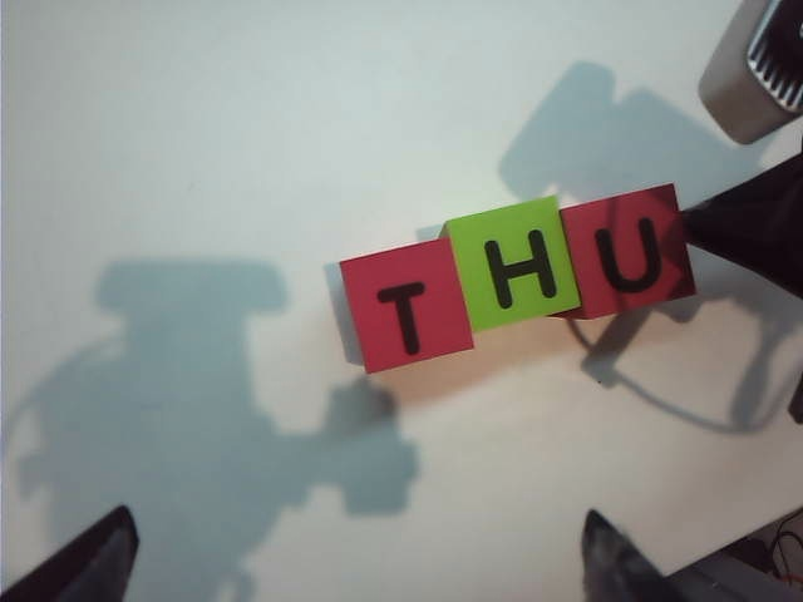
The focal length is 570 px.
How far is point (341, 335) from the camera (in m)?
0.30
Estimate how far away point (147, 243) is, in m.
0.29
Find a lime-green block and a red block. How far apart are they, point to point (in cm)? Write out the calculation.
Lime-green block: pixel (492, 241), depth ≈ 25.1 cm
Red block: pixel (403, 291), depth ≈ 24.3 cm
Offset across the image ≈ 4.5 cm
Depth offset = 25.1 - 24.3 = 0.8 cm
Total distance = √(offset across the image² + depth offset²) = √(4.5² + 0.8²) = 4.6 cm
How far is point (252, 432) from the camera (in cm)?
29.2
